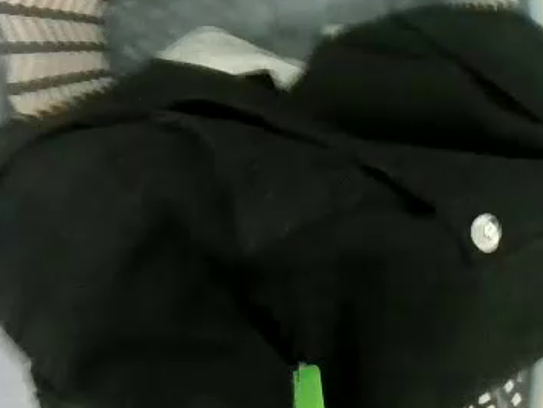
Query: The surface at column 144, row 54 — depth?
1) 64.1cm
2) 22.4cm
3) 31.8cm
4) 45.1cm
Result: 3
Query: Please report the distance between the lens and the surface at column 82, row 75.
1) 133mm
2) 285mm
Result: 2
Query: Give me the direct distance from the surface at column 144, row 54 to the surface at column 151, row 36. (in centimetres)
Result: 1.2cm
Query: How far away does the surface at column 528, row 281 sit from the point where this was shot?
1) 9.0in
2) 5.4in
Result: 2
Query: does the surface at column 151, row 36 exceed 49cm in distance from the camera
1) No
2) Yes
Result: 1
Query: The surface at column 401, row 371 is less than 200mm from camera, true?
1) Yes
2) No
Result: 1
